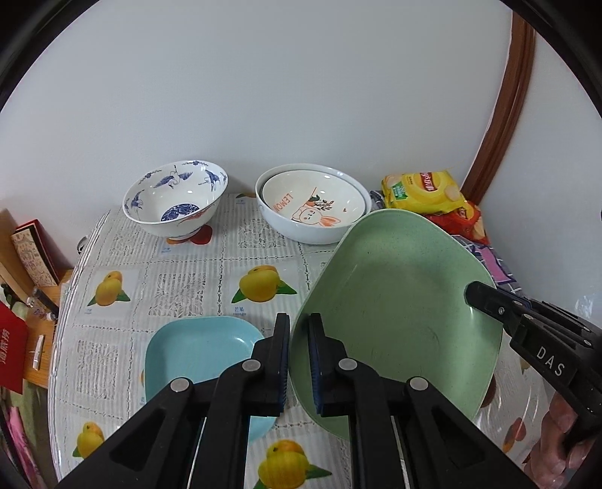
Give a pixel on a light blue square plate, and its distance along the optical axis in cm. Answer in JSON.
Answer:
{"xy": [199, 357], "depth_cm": 23.0}

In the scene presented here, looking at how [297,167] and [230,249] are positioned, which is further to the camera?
[297,167]

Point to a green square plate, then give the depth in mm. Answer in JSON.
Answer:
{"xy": [399, 301], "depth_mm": 144}

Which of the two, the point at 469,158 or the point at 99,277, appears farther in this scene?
the point at 469,158

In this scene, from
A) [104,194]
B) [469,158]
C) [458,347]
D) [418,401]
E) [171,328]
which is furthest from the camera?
[469,158]

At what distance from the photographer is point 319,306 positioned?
0.411 ft

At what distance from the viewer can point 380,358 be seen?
12.8cm

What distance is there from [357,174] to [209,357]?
460mm

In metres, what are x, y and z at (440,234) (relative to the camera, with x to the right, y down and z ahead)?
(0.099, -0.019, 0.137)

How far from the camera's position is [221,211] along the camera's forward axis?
40.9 cm

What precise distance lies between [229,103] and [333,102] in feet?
0.629

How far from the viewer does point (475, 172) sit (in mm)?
492

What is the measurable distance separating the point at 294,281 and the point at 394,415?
0.878 feet

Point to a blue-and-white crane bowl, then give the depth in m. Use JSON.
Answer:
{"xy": [177, 203], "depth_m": 0.379}

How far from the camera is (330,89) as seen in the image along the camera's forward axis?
1.105 ft

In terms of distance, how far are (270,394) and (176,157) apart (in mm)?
449

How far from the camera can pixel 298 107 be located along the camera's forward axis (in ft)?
1.169

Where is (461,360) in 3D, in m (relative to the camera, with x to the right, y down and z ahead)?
(0.122, 0.073, 0.128)

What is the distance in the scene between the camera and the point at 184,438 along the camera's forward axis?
0.155ft

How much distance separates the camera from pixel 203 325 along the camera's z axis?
24.0 cm
